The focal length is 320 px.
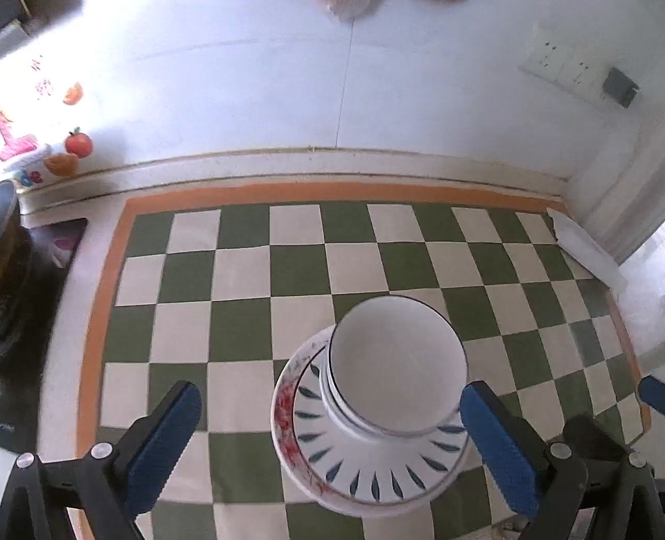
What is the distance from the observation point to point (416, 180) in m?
0.566

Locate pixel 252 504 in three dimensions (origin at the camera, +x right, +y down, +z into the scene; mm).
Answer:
(-83, 241, 257)

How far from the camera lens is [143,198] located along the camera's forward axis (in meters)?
0.483

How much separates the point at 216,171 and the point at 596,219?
2.659 ft

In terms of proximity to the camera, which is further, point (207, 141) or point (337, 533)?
point (207, 141)

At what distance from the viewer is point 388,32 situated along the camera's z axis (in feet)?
1.122

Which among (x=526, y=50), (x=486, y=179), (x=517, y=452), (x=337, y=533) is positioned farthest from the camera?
(x=486, y=179)

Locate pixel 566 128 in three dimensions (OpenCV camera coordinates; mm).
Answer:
(472, -295, 467)

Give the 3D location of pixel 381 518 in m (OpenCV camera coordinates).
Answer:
(0.053, 0.260, 0.257)

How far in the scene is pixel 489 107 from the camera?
1.470 ft

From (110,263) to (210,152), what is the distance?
9.60 inches

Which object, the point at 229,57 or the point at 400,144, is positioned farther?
the point at 400,144

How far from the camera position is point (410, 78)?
406mm

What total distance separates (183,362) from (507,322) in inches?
17.49

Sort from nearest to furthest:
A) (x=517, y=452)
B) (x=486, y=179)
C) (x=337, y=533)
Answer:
(x=517, y=452)
(x=337, y=533)
(x=486, y=179)

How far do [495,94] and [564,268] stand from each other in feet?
1.124

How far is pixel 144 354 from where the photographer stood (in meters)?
0.337

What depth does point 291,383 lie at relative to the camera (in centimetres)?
29.0

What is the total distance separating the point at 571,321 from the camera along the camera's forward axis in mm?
428

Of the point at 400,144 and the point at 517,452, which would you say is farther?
the point at 400,144

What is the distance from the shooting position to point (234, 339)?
14.36 inches

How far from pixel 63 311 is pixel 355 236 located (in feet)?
1.526

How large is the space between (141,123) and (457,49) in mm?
497
